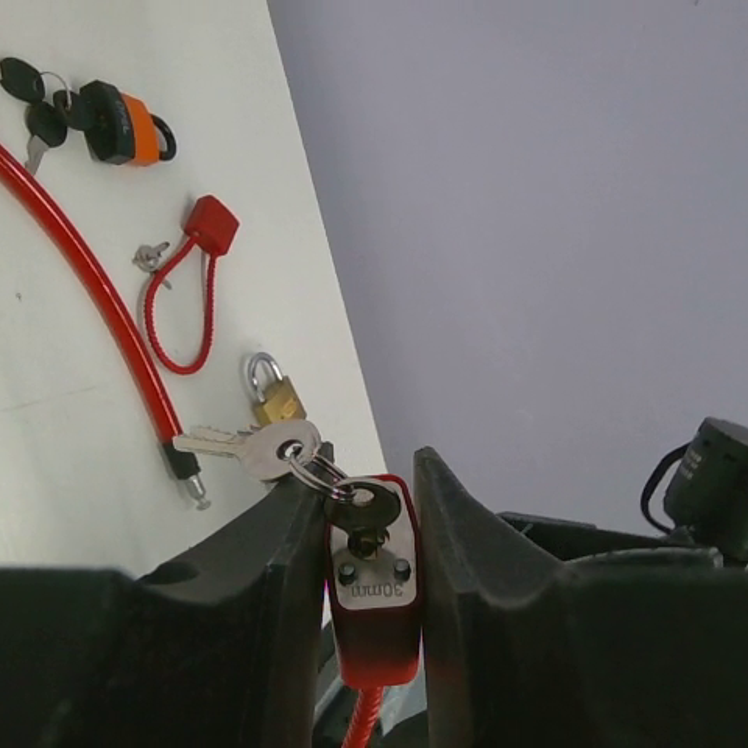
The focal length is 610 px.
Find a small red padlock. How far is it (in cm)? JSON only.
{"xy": [374, 591], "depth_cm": 10.4}
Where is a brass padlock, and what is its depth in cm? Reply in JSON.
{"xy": [275, 401], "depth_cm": 47.4}
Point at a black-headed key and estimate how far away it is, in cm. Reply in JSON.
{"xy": [17, 77], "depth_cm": 32.5}
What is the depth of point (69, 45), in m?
0.369
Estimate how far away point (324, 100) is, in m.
0.663
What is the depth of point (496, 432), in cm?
67.3
